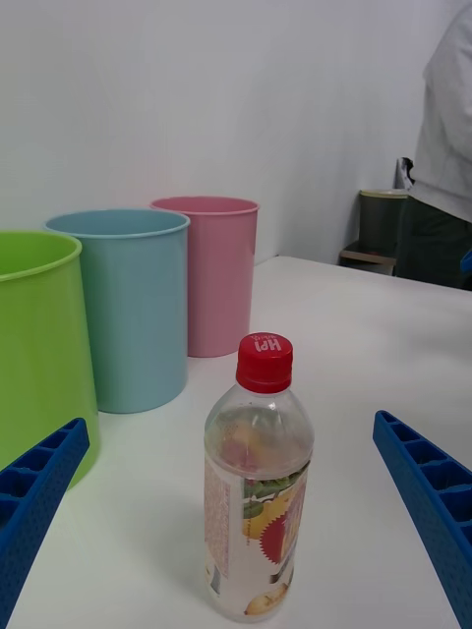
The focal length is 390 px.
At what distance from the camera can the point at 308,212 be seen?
4.131ft

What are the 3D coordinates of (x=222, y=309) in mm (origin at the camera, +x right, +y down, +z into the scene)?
(-18, -11, 574)

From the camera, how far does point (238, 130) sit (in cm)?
82.3

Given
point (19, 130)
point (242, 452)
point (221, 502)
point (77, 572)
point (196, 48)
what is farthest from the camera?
point (196, 48)

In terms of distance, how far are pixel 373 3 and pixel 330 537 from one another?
1.63 meters

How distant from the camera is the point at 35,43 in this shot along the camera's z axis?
17.39 inches

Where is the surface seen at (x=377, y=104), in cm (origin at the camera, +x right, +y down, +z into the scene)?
(59.7, -89.0, 160.7)

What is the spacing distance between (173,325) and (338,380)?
25.5 centimetres

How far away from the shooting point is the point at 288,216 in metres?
1.14

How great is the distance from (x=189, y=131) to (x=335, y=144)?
0.80 metres

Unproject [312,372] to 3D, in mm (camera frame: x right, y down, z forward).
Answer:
(115, 84, 575)

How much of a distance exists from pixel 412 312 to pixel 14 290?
72.9cm

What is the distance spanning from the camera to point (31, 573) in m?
0.30

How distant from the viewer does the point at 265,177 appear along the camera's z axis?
966mm

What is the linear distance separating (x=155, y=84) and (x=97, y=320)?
0.42 metres

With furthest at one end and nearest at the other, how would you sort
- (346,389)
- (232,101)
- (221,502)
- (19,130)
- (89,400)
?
(232,101), (346,389), (19,130), (89,400), (221,502)

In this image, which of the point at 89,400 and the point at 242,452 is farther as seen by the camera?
the point at 89,400

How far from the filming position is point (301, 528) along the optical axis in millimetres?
339

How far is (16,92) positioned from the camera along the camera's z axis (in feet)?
1.43

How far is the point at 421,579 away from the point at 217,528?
17.9 cm

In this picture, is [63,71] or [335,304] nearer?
[63,71]

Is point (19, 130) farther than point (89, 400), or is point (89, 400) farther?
point (19, 130)

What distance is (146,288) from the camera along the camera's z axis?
41.5 cm
